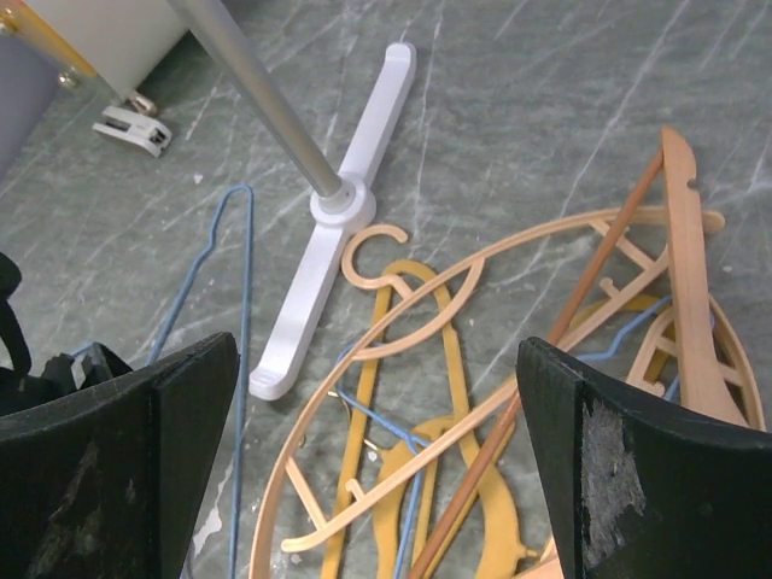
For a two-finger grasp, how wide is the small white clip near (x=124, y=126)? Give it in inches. 1.4
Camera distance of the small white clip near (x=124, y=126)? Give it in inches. 22.2
